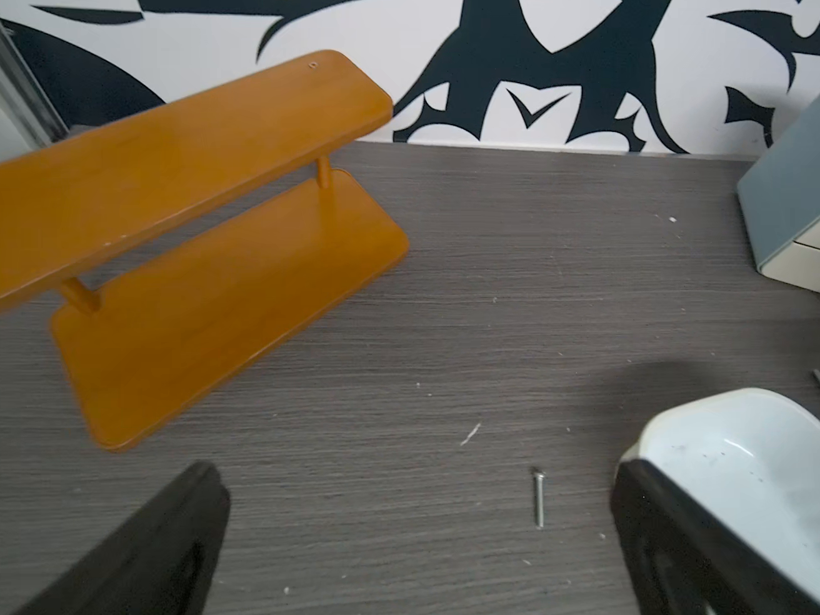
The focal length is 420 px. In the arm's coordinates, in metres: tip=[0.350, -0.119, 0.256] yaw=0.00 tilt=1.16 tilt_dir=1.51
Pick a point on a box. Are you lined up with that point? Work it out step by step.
Box: pixel (774, 459)
Spot straight below the gripper: (367, 575)
Error right in the picture ≈ 0.317 m
Error up in the picture ≈ 0.068 m
Picture right, in the arm's axes = (cos(yaw), sin(yaw)) = (cos(0.00), sin(0.00)) = (1.000, 0.000)
Picture up, in the arm's axes = (-sin(yaw), cos(yaw)) = (0.000, 1.000)
Move = error right × picture right + error up × picture up = 0.317 × (1.000, 0.000) + 0.068 × (0.000, 1.000) = (0.317, 0.068) m
New position = tip + move = (0.350, -0.119) + (0.317, 0.068) = (0.667, -0.051) m
Length of the move = √(0.317² + 0.068²) = 0.324 m
Lined up (within 0.02 m)? 0.324 ≥ 0.02, so no
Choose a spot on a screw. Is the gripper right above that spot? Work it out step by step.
Screw: pixel (539, 497)
Spot straight below the gripper: (367, 575)
Error right in the picture ≈ 0.128 m
Error up in the picture ≈ 0.045 m
Picture right, in the arm's axes = (cos(yaw), sin(yaw)) = (cos(0.00), sin(0.00)) = (1.000, 0.000)
Picture up, in the arm's axes = (-sin(yaw), cos(yaw)) = (0.000, 1.000)
Move = error right × picture right + error up × picture up = 0.128 × (1.000, 0.000) + 0.045 × (0.000, 1.000) = (0.128, 0.045) m
New position = tip + move = (0.350, -0.119) + (0.128, 0.045) = (0.478, -0.074) m
Length of the move = √(0.128² + 0.045²) = 0.136 m
Lined up (within 0.02 m)? 0.136 ≥ 0.02, so no
